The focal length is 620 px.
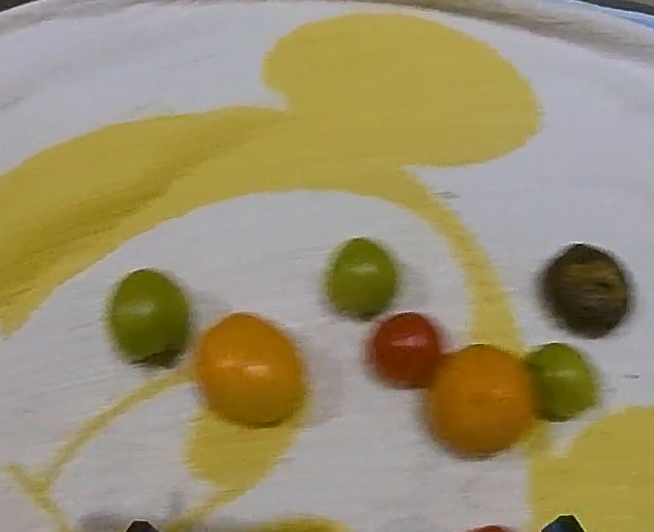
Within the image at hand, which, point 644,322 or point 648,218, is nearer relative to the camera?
point 644,322

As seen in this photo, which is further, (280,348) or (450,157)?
(450,157)

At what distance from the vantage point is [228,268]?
25.9cm

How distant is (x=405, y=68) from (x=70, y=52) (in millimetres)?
201

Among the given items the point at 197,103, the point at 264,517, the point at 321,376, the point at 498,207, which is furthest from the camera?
the point at 197,103

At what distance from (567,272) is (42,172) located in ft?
0.810

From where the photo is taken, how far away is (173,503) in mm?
205

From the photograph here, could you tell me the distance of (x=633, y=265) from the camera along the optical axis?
266mm

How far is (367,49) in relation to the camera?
13.76 inches

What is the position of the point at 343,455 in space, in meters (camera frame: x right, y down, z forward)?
(0.006, 0.069, 0.217)

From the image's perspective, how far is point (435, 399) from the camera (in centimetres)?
20.8

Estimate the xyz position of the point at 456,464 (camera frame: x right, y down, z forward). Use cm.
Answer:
(4.8, 7.3, 21.6)

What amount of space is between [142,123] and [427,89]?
0.152 meters

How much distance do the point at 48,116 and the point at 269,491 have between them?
0.755 ft

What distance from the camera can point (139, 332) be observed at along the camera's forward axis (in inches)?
8.60

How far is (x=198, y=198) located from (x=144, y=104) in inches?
2.97

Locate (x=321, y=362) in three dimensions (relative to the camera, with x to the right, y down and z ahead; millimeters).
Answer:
(-2, 37, 238)

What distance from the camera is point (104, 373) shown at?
230mm

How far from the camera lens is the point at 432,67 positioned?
34.1cm

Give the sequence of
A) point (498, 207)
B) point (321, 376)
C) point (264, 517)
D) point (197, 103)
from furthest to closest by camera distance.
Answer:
1. point (197, 103)
2. point (498, 207)
3. point (321, 376)
4. point (264, 517)

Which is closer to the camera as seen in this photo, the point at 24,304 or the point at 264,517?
the point at 264,517

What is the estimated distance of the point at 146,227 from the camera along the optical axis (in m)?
0.268

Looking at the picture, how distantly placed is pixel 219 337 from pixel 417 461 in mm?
85
